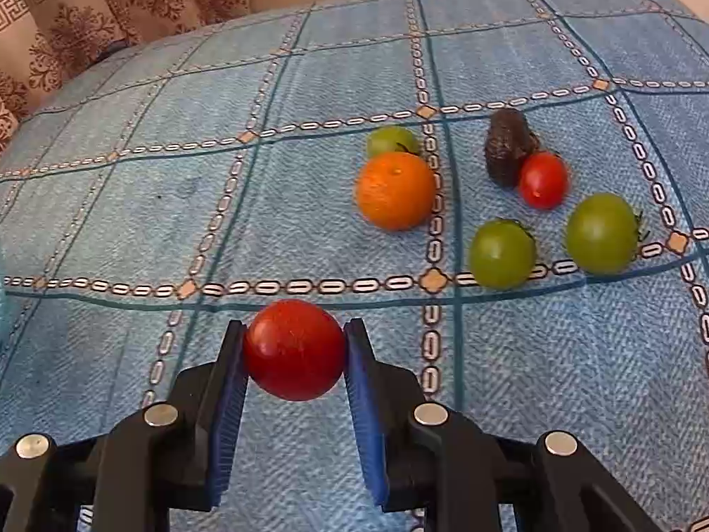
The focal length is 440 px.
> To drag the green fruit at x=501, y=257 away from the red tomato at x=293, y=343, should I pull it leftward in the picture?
No.
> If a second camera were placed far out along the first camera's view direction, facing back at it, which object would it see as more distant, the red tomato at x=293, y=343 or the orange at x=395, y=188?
The red tomato.
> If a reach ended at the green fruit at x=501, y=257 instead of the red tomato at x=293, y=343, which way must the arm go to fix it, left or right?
Left.
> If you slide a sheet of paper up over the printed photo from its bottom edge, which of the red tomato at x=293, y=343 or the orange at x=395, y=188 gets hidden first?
The red tomato.
